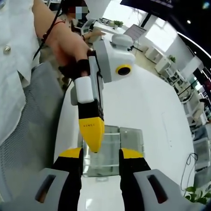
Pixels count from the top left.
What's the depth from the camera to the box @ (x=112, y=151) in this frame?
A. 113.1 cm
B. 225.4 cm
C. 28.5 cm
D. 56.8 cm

C. 28.5 cm

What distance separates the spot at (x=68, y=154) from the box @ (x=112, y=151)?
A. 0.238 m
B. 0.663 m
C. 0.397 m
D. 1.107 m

A. 0.238 m

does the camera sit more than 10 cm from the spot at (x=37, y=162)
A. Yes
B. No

A. Yes

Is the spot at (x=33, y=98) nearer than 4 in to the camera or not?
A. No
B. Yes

A. No

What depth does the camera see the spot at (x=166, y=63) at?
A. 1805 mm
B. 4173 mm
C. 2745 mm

C. 2745 mm

